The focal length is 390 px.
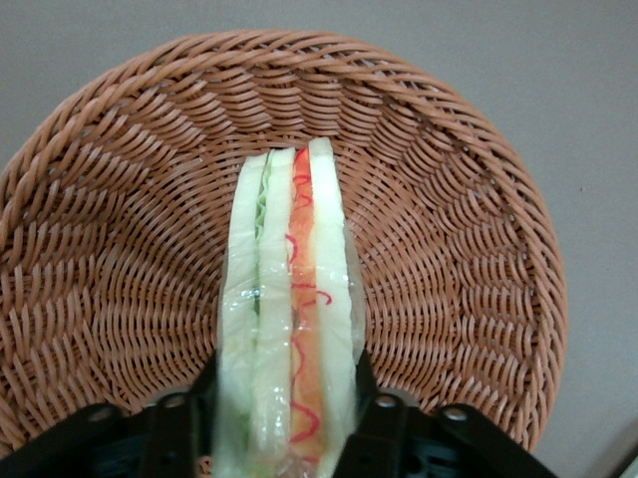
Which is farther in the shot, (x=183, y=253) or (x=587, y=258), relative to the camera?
(x=587, y=258)

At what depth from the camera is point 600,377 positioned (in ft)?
0.863

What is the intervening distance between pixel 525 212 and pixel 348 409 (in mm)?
124

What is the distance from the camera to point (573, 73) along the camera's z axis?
0.769 ft

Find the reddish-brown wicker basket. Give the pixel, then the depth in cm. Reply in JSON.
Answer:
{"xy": [120, 250], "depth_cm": 22.0}

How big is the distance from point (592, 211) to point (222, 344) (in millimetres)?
242

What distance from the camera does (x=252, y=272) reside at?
151mm

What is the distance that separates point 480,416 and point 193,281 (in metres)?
0.168

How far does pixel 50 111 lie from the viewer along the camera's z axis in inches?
8.56

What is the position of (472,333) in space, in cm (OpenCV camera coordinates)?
(8.8, 5.2, 22.7)

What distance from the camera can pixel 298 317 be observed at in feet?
0.467

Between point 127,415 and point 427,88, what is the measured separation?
244mm

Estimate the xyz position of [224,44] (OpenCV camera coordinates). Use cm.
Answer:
(-4.2, -8.7, 16.7)

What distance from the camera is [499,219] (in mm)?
193

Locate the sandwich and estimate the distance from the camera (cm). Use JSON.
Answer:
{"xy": [289, 299], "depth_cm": 14.5}

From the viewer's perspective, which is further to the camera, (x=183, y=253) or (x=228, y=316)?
(x=183, y=253)

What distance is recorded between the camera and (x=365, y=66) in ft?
0.562

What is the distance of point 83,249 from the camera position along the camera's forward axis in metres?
0.209

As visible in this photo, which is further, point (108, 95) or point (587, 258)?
point (587, 258)
